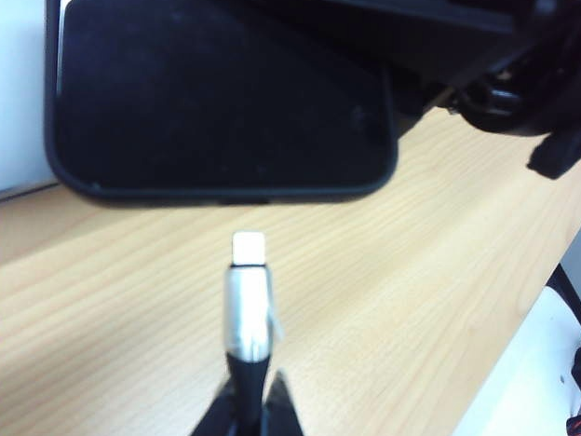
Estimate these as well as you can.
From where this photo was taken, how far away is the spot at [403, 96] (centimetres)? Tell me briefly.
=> The camera sees the spot at [403, 96] at a depth of 12.5 cm.
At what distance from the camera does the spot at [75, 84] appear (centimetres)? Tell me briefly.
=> In this image, the depth of the spot at [75, 84] is roughly 8.6 cm.
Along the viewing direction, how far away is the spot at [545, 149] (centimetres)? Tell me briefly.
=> The z-distance from the camera to the spot at [545, 149] is 13.1 cm.
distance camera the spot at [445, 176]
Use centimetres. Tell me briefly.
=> The spot at [445, 176] lies at roughly 33.0 cm from the camera.
